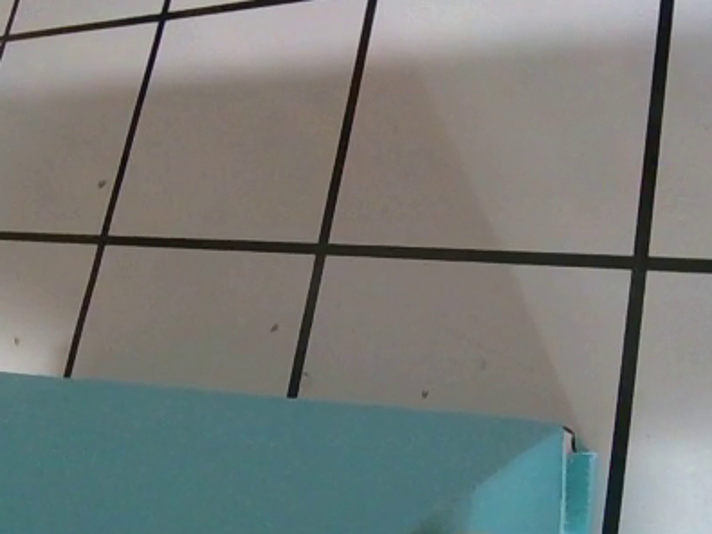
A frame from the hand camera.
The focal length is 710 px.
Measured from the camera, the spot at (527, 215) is 21.1 cm away.
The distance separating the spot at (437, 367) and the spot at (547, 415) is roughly 3.5 cm.
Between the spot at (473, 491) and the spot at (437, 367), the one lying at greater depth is the spot at (437, 367).
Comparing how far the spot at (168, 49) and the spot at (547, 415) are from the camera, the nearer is the spot at (547, 415).
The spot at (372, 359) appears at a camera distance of 21.8 cm.
